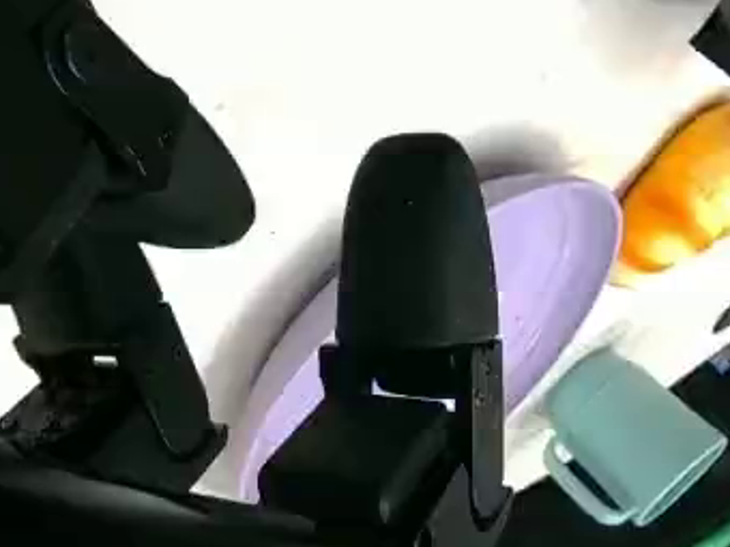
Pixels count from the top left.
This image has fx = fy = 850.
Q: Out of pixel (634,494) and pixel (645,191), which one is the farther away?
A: My answer is pixel (634,494).
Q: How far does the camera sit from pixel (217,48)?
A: 20.2cm, roughly.
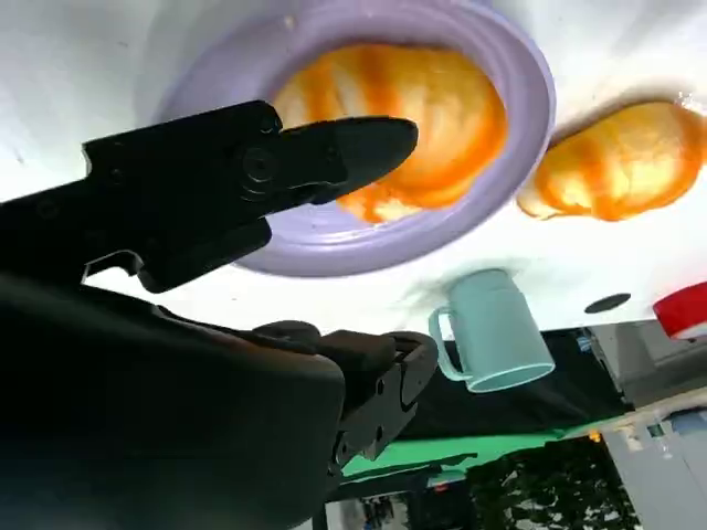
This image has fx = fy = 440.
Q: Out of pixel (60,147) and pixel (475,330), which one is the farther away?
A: My answer is pixel (475,330).
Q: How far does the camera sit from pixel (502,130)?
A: 18.6cm, roughly.
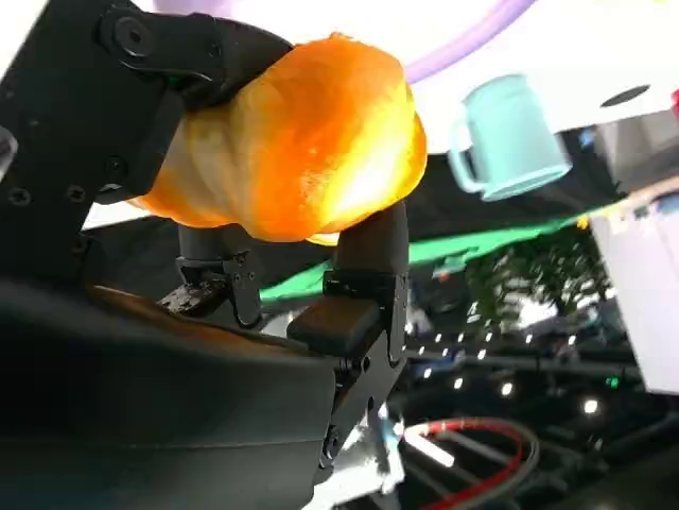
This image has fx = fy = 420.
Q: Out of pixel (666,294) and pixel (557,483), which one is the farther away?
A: My answer is pixel (557,483).
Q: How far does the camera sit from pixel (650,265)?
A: 197.7cm, roughly.
